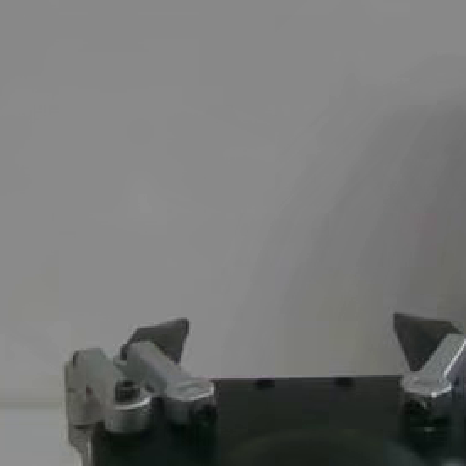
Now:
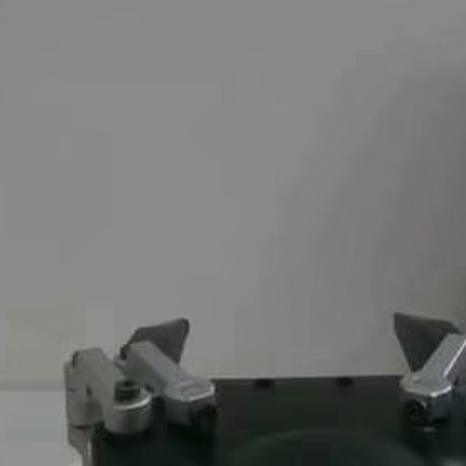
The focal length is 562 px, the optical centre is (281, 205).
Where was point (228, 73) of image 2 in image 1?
[222, 107]
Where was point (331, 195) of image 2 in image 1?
[319, 224]
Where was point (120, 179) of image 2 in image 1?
[116, 206]
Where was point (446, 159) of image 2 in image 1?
[431, 191]
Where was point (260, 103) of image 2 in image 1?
[252, 136]
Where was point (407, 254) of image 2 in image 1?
[392, 282]
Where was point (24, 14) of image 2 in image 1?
[29, 49]
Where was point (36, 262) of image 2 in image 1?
[32, 284]
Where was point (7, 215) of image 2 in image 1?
[6, 238]
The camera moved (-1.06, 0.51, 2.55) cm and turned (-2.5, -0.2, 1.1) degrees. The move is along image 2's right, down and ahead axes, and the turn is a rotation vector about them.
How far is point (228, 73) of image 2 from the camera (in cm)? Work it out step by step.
Same point in image 1: (222, 107)
Lens distortion: small
Without the rotation = (222, 107) rotated by (2.5, 0.2, -1.1) degrees = (221, 83)
Shift in y = 83 - 73 = 10 px
Pixels from centre = 83 - 205 = -122 px
Depth = (focal length * move down - pixels from centre * move ahead) / shift = (562 * 0.51 - (-122) * 2.55) / 10 = (286.62 - (-311.1)) / 10 = 597.72 / 10 = 59.8 cm
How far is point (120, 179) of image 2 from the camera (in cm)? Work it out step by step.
Same point in image 1: (116, 206)
Lens distortion: small
Without the rotation = (116, 206) rotated by (2.5, 0.2, -1.1) degrees = (118, 185)
Shift in y = 185 - 179 = 6 px, too small to triangulate
Depth by eye: about 55.3 cm
